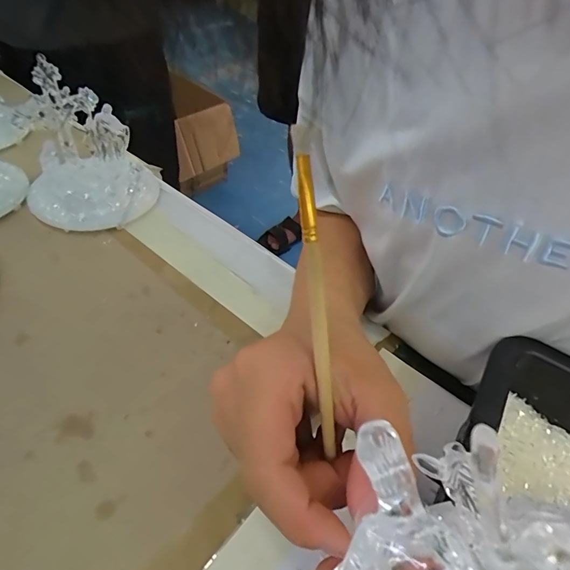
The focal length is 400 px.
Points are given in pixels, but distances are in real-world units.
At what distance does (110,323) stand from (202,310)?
76 mm

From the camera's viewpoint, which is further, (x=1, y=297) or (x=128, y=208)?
(x=128, y=208)

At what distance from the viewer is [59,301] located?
0.335 m

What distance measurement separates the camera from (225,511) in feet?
0.802

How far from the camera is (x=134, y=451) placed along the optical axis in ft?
0.864

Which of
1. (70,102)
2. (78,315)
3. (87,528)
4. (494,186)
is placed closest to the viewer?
(494,186)

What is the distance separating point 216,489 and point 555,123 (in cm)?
26.8

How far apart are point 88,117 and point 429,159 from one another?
0.346 meters

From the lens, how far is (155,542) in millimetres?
230

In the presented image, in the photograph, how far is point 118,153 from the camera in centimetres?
43.4

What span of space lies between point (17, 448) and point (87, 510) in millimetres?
64

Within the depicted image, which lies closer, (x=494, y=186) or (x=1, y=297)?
(x=494, y=186)

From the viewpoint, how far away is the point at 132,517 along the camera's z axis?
239mm

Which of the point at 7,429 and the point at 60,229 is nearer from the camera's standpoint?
the point at 7,429

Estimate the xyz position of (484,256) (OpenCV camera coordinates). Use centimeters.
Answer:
(11.1, -1.6, 22.1)

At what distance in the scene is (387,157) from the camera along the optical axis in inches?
9.06

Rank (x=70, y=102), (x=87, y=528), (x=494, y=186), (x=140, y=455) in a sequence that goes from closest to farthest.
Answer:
(x=494, y=186) → (x=87, y=528) → (x=140, y=455) → (x=70, y=102)

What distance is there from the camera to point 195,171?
4.700 feet

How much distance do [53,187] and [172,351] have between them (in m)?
0.227

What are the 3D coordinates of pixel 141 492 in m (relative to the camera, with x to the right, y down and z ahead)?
(-0.089, 0.130, 0.248)

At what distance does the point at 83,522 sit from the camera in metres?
0.237

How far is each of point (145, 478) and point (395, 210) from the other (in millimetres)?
230

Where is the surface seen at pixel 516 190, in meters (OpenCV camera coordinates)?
(0.112, -0.046, 0.192)
